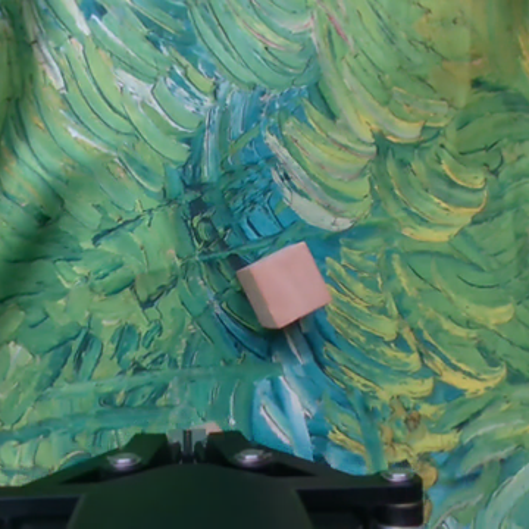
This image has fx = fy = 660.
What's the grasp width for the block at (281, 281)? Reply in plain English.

3.4 centimeters or so.

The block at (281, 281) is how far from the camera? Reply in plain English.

It's about 29.9 centimeters away.

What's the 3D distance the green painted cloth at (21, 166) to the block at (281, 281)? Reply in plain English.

Just about 13.1 centimeters.

